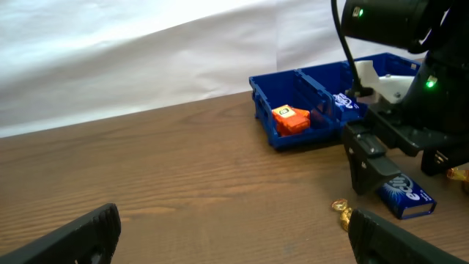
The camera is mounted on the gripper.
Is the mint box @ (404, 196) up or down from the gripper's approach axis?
Down.

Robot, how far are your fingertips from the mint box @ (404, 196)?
Roughly 26.2 cm.

